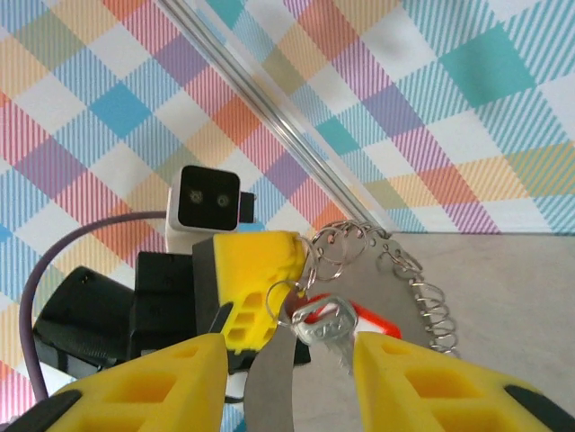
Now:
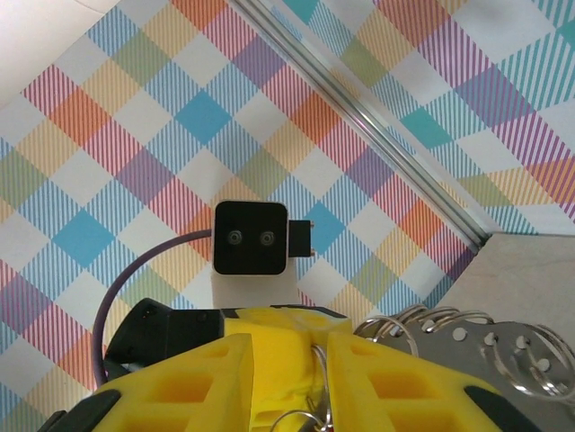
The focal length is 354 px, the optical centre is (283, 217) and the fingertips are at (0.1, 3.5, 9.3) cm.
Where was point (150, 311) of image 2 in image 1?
[88, 277]
